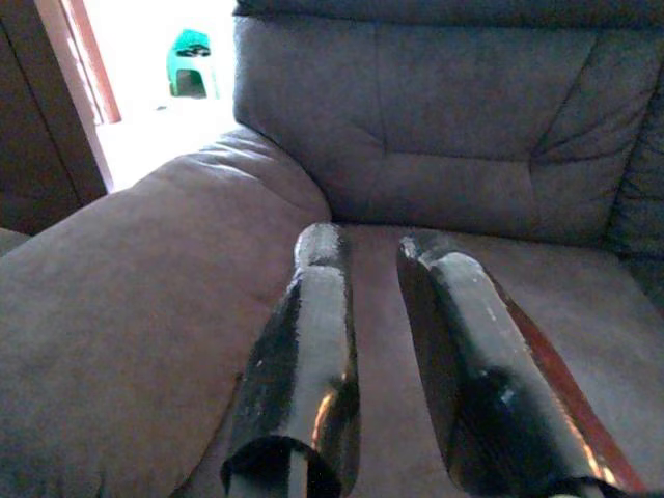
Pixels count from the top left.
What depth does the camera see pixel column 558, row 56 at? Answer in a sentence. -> The camera sees pixel column 558, row 56 at a depth of 0.623 m.
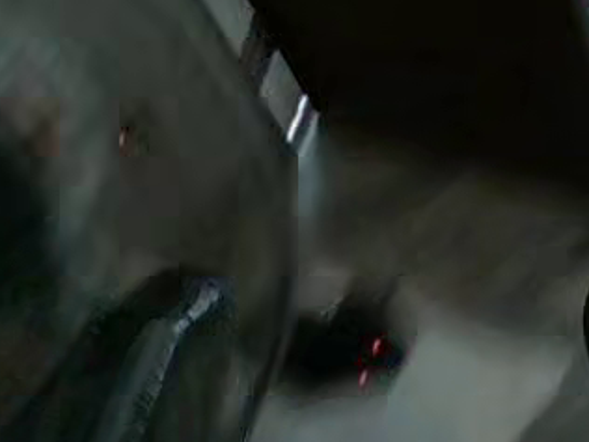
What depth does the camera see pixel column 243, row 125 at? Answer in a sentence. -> The camera sees pixel column 243, row 125 at a depth of 0.301 m.
